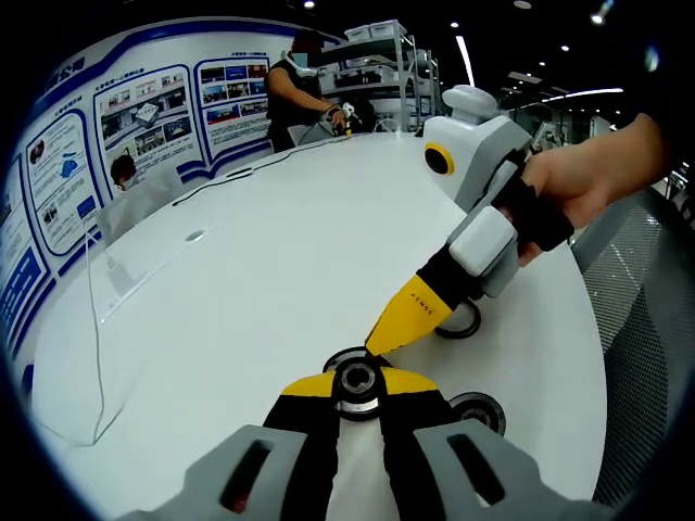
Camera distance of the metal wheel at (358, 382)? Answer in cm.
11.7 cm
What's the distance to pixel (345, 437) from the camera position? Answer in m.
0.108 m
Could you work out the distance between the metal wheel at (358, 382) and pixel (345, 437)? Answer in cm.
3.8 cm
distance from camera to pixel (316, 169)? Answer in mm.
614 mm
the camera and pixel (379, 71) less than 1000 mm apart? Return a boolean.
false
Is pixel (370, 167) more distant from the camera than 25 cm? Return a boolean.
true
